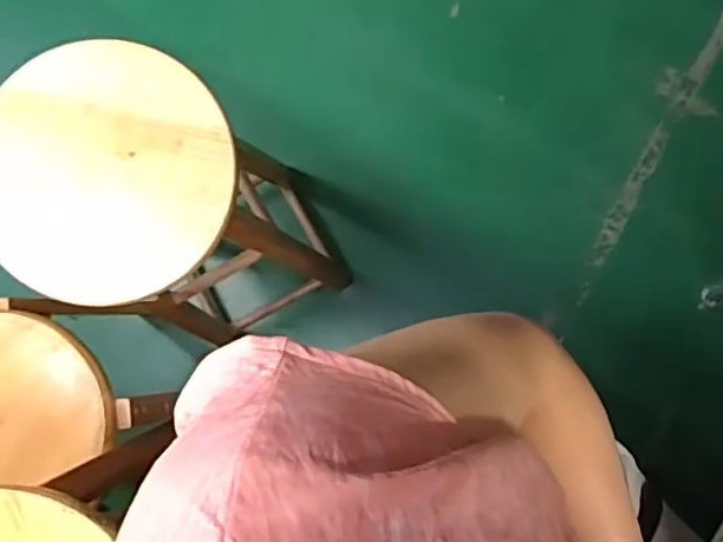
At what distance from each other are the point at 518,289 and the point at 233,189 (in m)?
0.624

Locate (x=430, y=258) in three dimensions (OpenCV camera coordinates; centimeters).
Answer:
(13.8, -2.3, 126.8)

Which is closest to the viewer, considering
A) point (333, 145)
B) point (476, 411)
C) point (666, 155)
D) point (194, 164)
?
point (476, 411)

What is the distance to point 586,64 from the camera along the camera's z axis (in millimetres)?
1198

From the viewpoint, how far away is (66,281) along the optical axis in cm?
76.8

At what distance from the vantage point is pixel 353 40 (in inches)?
53.94

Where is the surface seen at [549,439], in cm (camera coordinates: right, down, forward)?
(12.2, 10.9, 40.4)

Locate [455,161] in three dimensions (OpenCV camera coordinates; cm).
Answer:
(18.6, -20.8, 127.4)

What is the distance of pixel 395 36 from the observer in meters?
1.342

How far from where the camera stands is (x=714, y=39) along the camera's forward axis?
3.950ft

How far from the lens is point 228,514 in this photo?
0.179 meters

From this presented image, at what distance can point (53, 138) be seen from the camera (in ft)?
2.578

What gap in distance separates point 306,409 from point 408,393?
0.157ft

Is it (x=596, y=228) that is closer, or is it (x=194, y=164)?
(x=194, y=164)

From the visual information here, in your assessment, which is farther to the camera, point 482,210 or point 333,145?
point 333,145

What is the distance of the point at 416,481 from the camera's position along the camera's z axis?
205 millimetres

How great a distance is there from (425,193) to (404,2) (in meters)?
0.371

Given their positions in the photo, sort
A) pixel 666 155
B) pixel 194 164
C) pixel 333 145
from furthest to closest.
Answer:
1. pixel 333 145
2. pixel 666 155
3. pixel 194 164

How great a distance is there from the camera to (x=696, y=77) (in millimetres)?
1186

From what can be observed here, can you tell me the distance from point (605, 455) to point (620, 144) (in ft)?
2.934

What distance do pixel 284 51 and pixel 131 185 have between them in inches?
28.25

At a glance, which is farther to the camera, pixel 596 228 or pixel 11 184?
pixel 596 228

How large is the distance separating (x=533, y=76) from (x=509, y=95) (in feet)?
0.177
